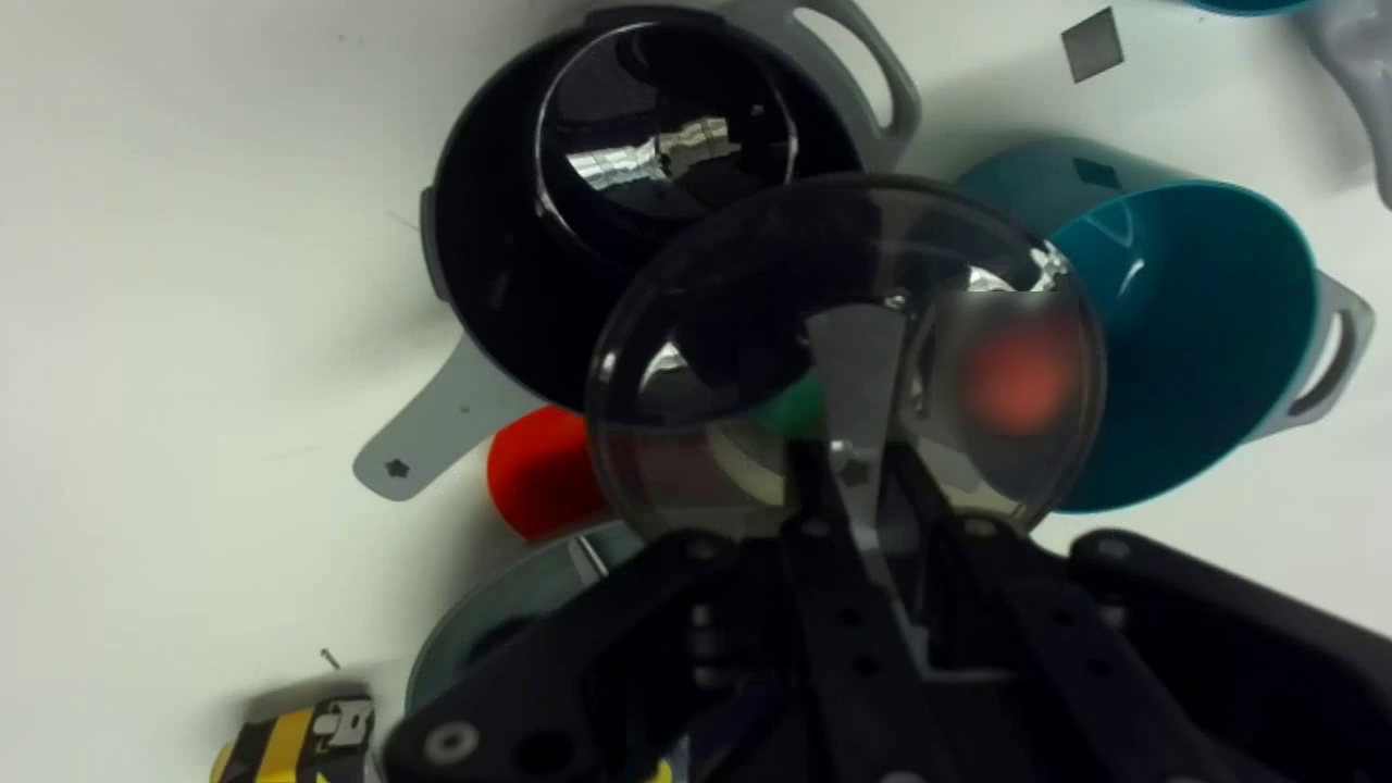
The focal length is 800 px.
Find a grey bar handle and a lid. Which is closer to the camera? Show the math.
Grey bar handle: pixel (1345, 308), depth ≈ 24.6 cm
Lid: pixel (857, 297), depth ≈ 15.6 cm
Comparison: 15.6 < 24.6
Closer to the camera: lid
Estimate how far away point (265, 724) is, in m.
0.369
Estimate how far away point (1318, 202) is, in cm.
31.4
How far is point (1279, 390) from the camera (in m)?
0.257
